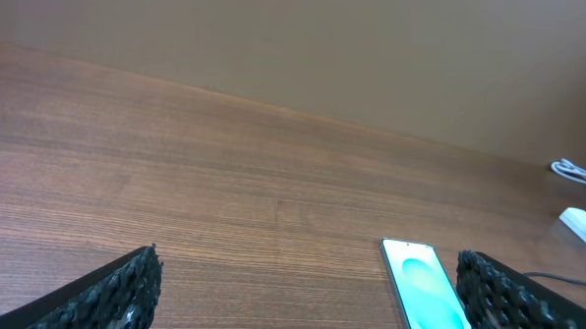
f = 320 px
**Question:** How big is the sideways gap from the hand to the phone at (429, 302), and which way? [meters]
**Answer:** 0.112 m to the right

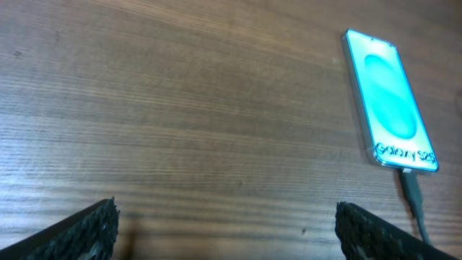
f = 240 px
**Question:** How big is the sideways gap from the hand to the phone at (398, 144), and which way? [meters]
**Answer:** 0.141 m to the right

